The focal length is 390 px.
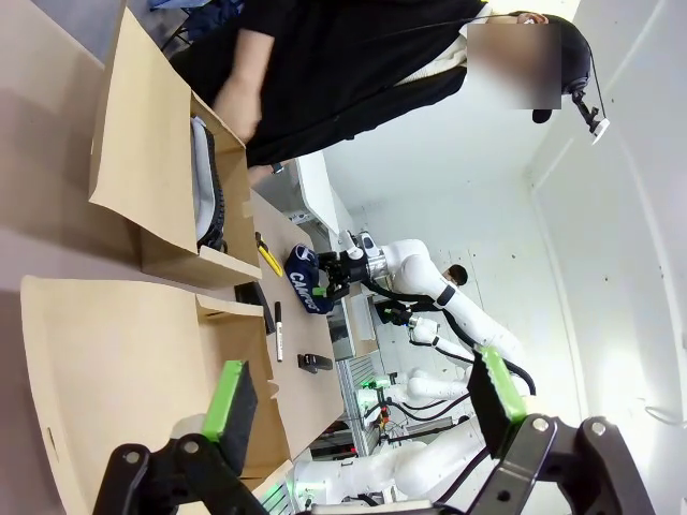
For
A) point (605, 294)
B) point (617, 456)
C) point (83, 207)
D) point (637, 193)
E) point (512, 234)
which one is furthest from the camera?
point (512, 234)

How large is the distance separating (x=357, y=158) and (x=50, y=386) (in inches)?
115.24

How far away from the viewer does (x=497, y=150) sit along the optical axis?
296.3 centimetres

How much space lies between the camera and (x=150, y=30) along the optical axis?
1.660 metres

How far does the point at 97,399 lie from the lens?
22.8 centimetres

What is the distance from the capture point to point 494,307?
3132 millimetres

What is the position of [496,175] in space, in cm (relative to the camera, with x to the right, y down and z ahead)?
(139.8, -80.2, 331.9)

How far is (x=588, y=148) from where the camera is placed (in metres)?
2.139

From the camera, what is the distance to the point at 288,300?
927 mm

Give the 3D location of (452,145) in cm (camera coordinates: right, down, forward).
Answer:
(85.1, -92.0, 287.3)

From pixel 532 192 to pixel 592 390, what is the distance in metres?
1.838

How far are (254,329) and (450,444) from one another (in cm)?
65.4

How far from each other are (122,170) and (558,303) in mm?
3462

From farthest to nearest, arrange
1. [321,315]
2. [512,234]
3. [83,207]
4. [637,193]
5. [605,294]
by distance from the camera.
1. [512,234]
2. [605,294]
3. [637,193]
4. [321,315]
5. [83,207]

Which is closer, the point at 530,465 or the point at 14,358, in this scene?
the point at 530,465

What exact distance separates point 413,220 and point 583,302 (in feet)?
5.394

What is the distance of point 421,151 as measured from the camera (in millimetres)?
2945

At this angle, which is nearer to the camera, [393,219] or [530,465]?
[530,465]

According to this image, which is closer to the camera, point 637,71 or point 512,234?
point 637,71

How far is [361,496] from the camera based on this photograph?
943mm

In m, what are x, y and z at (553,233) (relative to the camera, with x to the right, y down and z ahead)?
(1.796, -0.255, 3.002)

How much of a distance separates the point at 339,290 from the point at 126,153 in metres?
0.796

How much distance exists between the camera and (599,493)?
6.8cm
